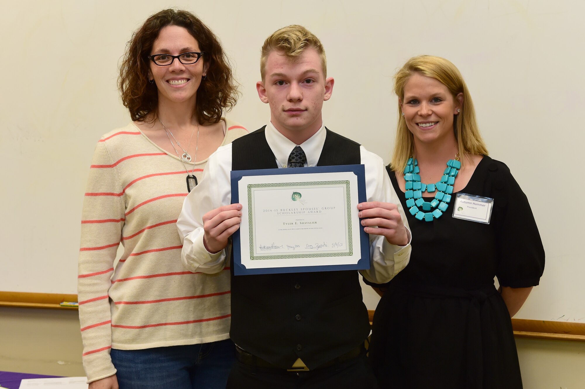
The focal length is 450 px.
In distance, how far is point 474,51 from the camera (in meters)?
2.04

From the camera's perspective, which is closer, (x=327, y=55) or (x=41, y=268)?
(x=327, y=55)

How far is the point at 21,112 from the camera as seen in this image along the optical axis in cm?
258

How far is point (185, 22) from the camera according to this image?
1615 millimetres

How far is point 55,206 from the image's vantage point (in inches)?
102

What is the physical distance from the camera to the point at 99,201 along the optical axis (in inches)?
59.0

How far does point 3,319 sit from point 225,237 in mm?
2232

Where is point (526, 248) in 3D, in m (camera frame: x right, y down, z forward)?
(0.88, 0.20, 1.68)

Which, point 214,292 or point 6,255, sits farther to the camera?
point 6,255

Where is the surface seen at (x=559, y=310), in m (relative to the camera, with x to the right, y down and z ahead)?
(1.23, 0.53, 2.04)

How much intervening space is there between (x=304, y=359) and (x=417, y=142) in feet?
3.41

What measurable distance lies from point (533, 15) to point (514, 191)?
2.80 feet

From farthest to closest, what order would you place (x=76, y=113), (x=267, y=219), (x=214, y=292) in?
(x=76, y=113) > (x=214, y=292) > (x=267, y=219)

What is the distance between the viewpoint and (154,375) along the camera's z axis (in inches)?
57.9

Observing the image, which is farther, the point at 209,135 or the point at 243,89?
the point at 243,89

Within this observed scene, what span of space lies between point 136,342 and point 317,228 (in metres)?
0.74

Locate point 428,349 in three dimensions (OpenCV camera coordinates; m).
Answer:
(0.51, 0.58, 1.68)

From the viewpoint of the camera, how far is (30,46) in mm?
2539

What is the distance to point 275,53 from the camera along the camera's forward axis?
1.34 metres

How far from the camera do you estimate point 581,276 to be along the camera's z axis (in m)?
2.01

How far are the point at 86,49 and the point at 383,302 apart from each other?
6.81ft

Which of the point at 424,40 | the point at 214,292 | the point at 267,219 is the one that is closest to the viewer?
the point at 267,219

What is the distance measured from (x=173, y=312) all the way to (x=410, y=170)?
108 cm
